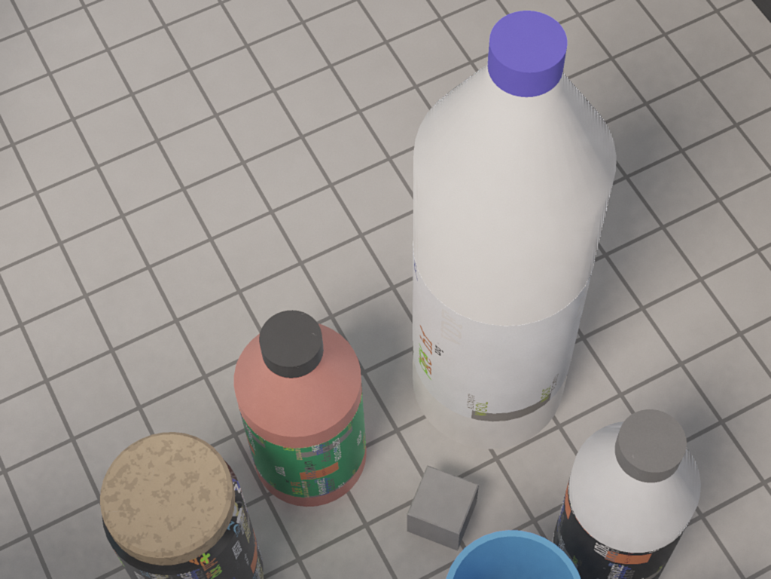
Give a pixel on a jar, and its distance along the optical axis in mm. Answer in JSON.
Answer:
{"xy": [178, 512], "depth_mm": 632}

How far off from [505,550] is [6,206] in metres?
0.399

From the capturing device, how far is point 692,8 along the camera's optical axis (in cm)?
93.7

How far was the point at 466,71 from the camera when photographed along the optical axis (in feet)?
3.000

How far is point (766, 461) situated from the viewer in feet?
2.571

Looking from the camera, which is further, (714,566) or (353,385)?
(714,566)

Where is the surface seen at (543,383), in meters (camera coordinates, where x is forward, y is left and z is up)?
(0.727, -0.082, -0.049)

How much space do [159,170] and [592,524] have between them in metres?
0.380

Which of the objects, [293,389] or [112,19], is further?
[112,19]

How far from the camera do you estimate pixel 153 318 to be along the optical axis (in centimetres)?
83.2

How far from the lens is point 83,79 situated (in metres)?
0.916

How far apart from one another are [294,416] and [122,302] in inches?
7.97

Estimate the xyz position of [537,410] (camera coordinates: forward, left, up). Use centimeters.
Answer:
(75.8, -8.3, -6.6)

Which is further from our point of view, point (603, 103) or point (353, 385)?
point (603, 103)

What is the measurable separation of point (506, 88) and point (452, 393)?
237mm

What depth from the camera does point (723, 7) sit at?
93.6 cm

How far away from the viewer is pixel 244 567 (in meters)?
0.690

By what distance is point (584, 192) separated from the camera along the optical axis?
58.3 centimetres
